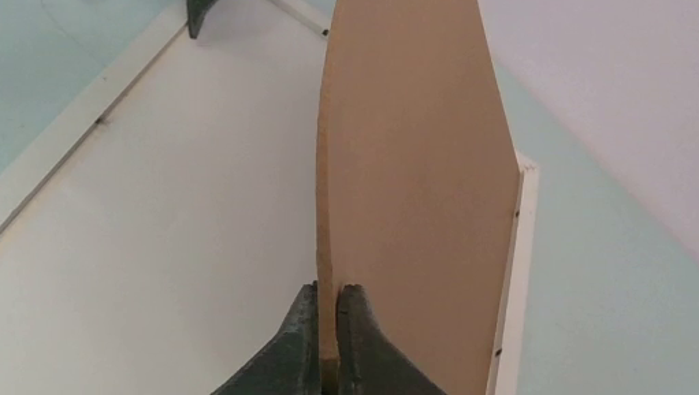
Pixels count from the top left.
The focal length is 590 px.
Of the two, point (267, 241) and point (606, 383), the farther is point (606, 383).
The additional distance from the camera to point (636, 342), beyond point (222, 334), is twenty centimetres.
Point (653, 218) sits sixty-seven centimetres from the camera.
